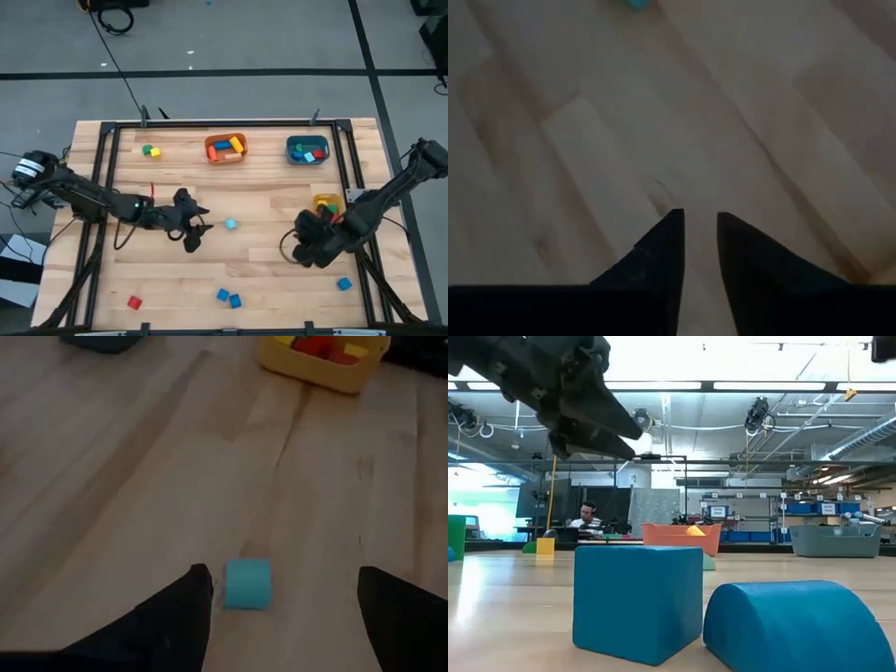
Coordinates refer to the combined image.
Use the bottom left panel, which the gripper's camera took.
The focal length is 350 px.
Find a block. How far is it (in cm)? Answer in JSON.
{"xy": [247, 584], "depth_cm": 22.9}
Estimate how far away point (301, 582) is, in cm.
25.5
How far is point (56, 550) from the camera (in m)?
0.240
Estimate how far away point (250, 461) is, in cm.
32.4
